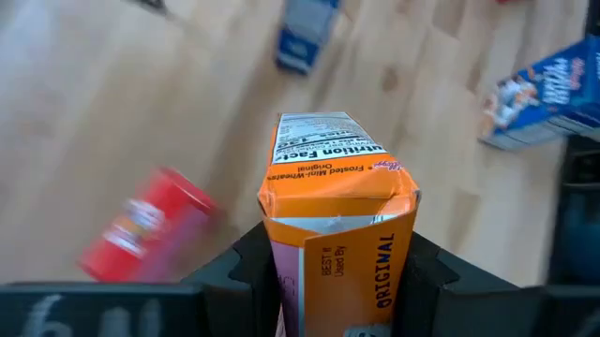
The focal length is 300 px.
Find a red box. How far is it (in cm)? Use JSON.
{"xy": [163, 216], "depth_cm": 17.6}
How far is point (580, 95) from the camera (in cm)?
26.6
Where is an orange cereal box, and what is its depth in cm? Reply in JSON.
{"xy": [338, 195], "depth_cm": 6.3}
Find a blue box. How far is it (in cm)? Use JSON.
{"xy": [542, 102], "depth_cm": 30.0}
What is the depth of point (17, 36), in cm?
29.7
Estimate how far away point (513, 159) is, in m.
0.382
